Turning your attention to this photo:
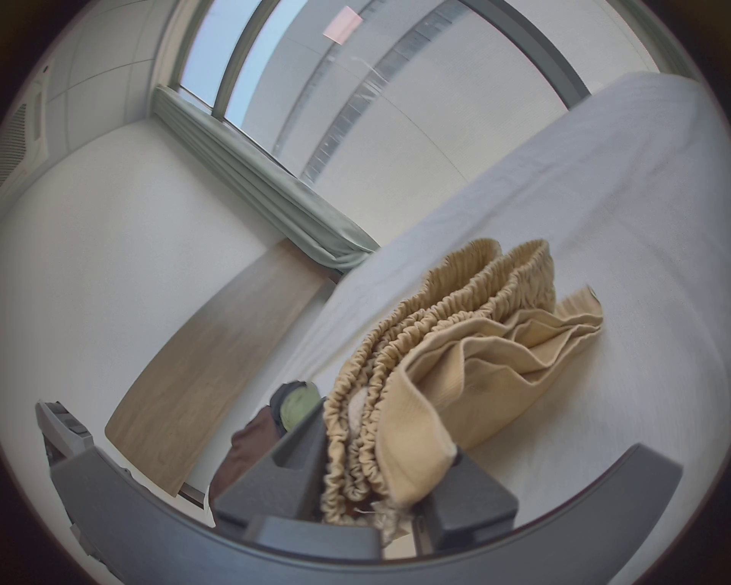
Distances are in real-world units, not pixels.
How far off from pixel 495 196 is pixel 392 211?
2.399ft

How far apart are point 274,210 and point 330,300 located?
0.650m

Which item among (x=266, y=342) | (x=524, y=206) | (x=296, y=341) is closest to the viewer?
(x=524, y=206)

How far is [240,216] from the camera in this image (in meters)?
1.130

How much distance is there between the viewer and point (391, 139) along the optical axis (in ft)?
2.777

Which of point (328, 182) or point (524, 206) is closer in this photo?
point (524, 206)

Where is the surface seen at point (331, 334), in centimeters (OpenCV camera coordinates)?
(-10.5, 13.3, 62.4)

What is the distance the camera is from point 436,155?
81.5 centimetres

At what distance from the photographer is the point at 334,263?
3.871ft

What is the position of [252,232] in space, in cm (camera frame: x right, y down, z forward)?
(-71.6, -38.8, 113.6)

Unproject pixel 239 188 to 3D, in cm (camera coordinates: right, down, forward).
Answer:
(-81.5, -68.0, 105.9)

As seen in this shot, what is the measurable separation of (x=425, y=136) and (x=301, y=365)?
3.715 ft

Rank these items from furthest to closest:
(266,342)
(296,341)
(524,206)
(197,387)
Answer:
(296,341), (266,342), (197,387), (524,206)

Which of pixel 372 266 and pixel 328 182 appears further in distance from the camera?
pixel 328 182

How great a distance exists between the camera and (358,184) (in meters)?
1.055

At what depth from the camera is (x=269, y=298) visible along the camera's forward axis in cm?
98.3

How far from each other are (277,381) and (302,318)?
445 millimetres

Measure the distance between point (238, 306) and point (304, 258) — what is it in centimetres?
50.9

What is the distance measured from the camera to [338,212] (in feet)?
3.655

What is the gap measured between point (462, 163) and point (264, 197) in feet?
3.668

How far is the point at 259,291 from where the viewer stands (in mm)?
965

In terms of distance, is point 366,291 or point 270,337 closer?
point 366,291

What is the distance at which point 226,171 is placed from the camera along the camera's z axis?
3.281 feet
